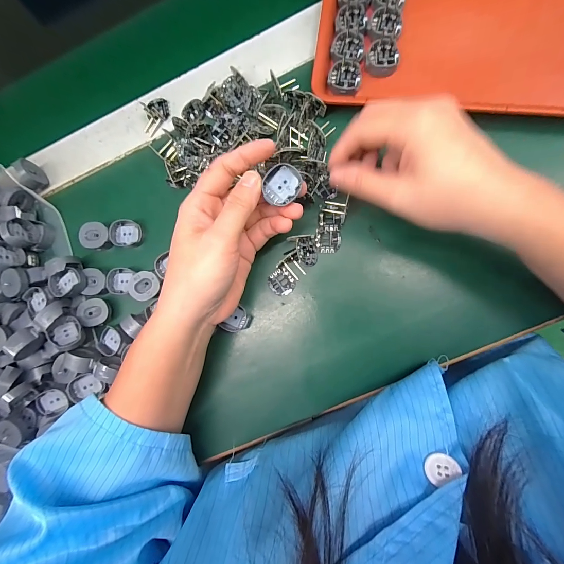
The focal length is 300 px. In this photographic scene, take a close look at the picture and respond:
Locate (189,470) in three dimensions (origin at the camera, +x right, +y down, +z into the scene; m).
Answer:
(-0.074, 0.151, 0.241)

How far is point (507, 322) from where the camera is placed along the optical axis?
252mm

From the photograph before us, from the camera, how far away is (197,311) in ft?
0.65

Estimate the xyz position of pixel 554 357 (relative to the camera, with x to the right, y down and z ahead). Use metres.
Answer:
(0.190, 0.053, 0.210)

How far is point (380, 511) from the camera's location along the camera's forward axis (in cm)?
17.1

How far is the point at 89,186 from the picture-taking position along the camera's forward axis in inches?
12.09

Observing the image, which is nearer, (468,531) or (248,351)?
(468,531)

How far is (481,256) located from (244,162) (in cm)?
21.8

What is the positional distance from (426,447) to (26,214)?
39.9 centimetres

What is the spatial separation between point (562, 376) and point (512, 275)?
0.10 metres

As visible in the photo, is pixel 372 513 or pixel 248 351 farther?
pixel 248 351

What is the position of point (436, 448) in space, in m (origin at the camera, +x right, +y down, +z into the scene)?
(0.098, 0.106, 0.192)

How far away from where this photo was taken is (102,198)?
30.7cm

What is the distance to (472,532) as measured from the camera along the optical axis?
0.16 m

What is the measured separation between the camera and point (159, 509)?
0.22 metres

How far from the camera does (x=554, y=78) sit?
24.5 centimetres

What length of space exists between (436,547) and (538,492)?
0.07m

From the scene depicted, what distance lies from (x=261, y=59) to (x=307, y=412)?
1.090 ft

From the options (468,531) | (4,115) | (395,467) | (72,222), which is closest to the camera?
(468,531)

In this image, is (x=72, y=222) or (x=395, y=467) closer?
(x=395, y=467)

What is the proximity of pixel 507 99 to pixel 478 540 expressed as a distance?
0.32 metres

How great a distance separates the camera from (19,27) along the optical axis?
1.06 metres

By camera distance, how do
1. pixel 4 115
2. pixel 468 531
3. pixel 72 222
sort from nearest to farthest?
pixel 468 531, pixel 72 222, pixel 4 115
